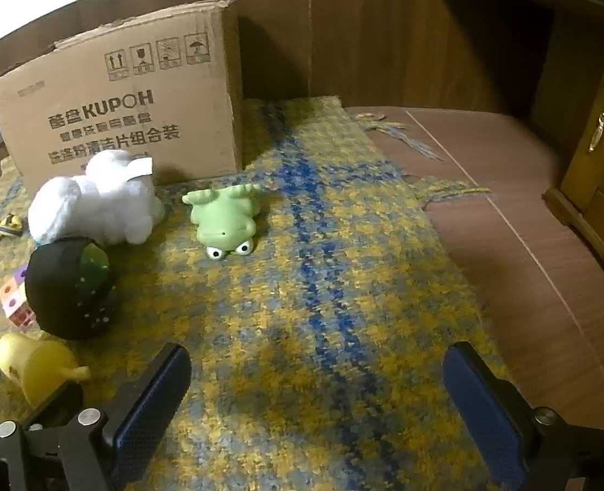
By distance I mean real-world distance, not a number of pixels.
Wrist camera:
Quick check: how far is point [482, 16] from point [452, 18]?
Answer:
2.1 inches
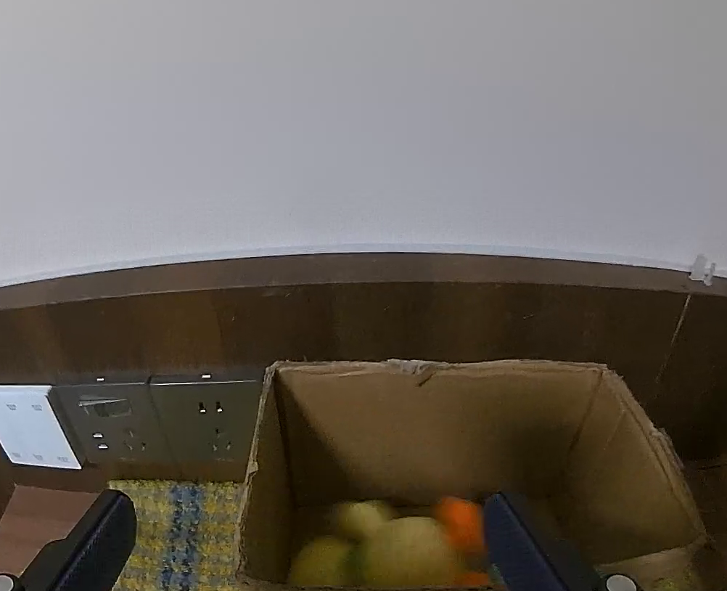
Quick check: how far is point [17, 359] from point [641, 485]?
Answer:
17.7 inches
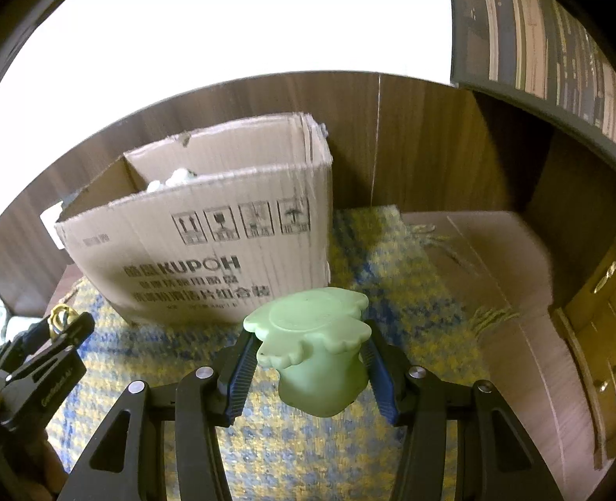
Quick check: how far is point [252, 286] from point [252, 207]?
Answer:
2.8 inches
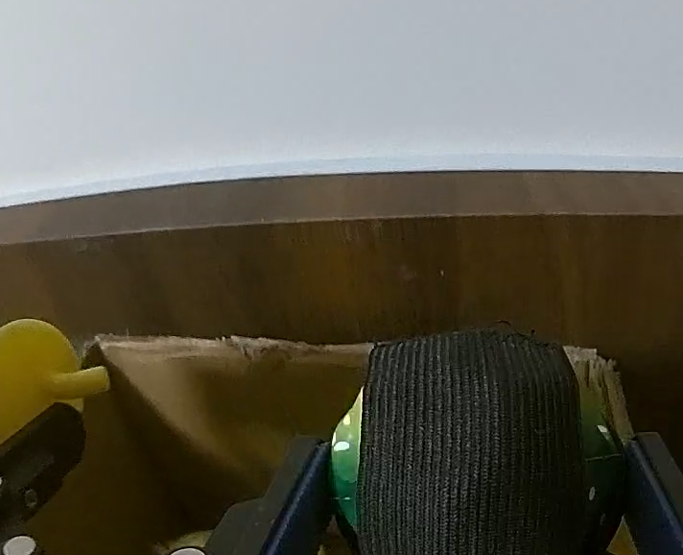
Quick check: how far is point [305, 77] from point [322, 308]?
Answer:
3.9 inches
